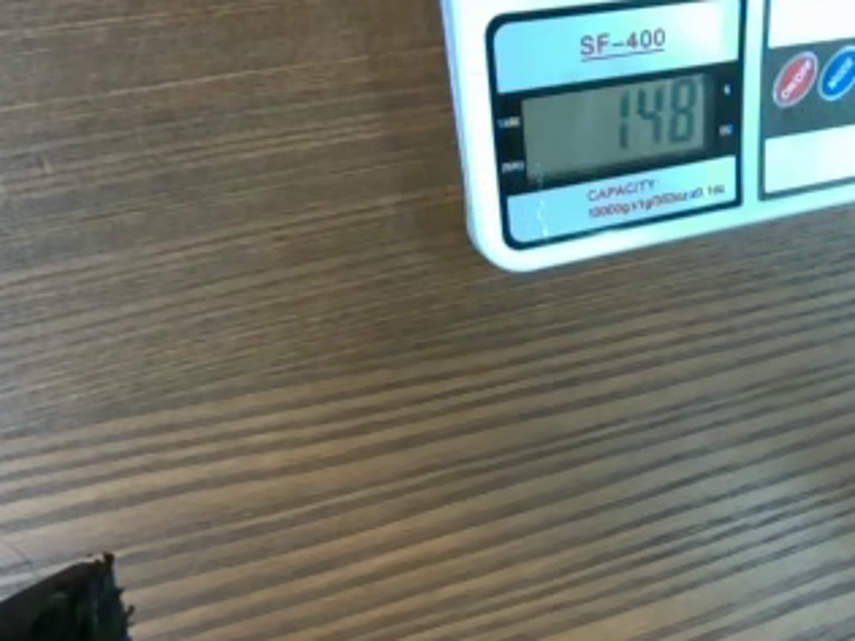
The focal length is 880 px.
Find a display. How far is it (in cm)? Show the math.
Position in the image: (598, 129)
Opposite edges: (612, 88), (623, 164)
Size in pixels = √((623 - 612)² + (164 - 88)²) = 77 px
True size ≈ 1.8 cm
Depth = focal length × true size / size in pixels = 880 × 1.8 / 77 = 20.6 cm
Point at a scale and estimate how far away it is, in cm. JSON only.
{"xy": [712, 20], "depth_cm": 21.3}
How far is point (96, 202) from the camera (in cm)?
19.2
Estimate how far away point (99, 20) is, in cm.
18.4
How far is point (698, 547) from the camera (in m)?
0.279
